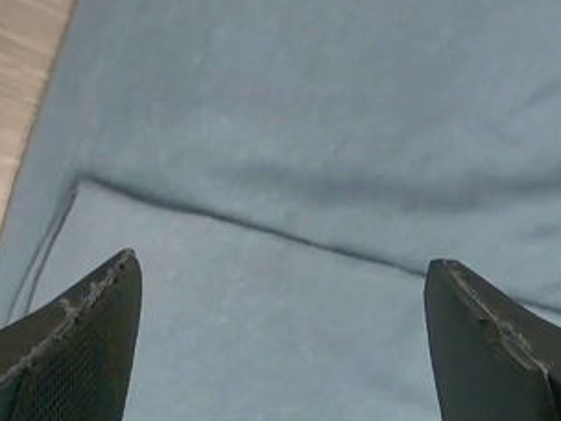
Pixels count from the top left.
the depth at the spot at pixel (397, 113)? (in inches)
13.0 inches
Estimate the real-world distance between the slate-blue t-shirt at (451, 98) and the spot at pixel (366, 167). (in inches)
2.1 inches
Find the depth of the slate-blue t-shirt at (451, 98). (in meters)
0.337 meters
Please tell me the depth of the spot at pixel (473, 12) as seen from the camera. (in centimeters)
32.9 centimeters
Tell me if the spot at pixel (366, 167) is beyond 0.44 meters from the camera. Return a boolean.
false
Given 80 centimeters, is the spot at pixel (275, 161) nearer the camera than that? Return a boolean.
true
